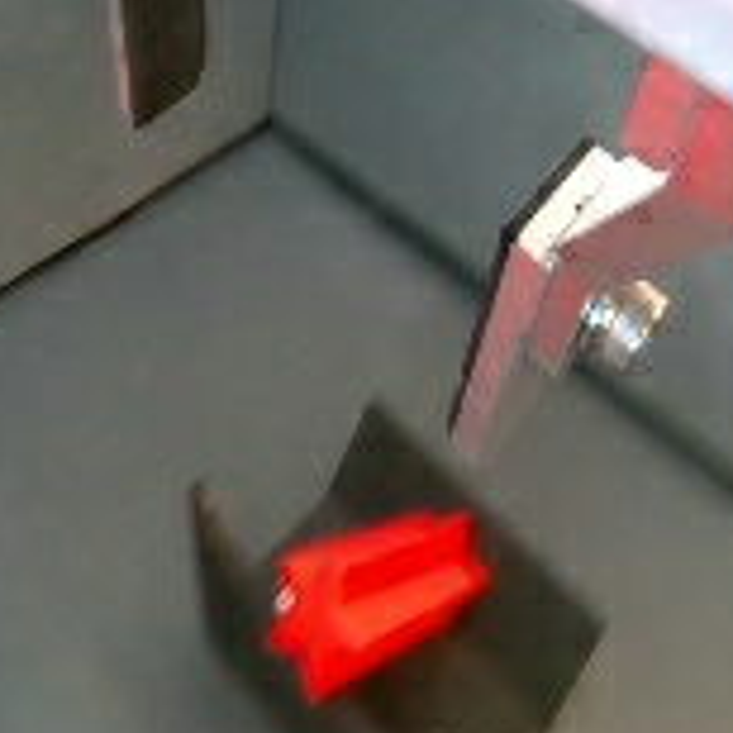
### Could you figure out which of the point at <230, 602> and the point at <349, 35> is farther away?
That would be the point at <349, 35>.

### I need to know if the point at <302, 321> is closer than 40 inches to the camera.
Yep

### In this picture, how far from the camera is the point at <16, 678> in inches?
Approximately 11.4 inches.

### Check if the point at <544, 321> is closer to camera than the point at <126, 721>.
Yep

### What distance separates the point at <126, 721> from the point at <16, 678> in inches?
~2.0 inches

